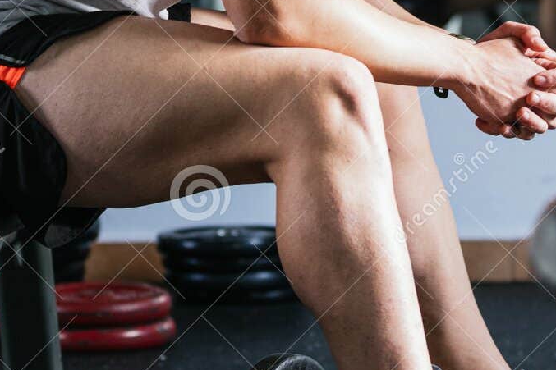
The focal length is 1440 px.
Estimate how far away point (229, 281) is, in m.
3.168
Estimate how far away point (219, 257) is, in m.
3.131
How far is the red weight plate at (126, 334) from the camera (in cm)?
278.5
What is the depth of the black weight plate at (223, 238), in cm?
311.1
